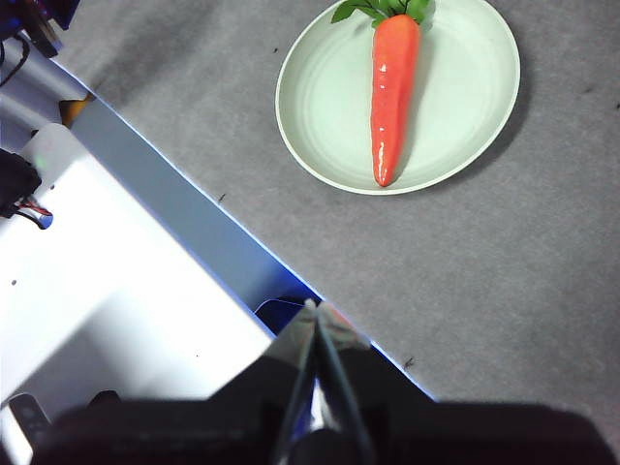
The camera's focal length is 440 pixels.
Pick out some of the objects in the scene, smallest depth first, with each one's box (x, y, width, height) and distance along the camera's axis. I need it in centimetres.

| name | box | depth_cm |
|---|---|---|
| orange toy carrot | [331, 0, 97, 187] | 35.0 |
| light green plate | [276, 0, 244, 195] | 36.4 |

